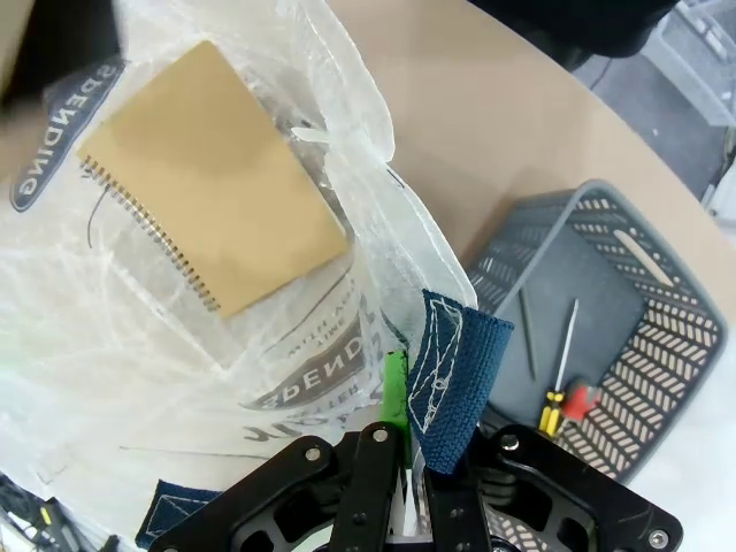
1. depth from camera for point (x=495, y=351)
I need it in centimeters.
Close to 9.5 centimeters.
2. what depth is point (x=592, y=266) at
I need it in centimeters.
Somewhere near 35.3 centimeters.
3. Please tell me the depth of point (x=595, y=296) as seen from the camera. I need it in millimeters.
Roughly 357 millimeters from the viewpoint.
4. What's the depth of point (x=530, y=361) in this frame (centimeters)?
Point (x=530, y=361) sits about 36.9 centimeters away.
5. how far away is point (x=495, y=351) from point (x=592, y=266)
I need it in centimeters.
About 32.0 centimeters.
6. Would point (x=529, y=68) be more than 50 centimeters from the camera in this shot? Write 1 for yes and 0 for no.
0
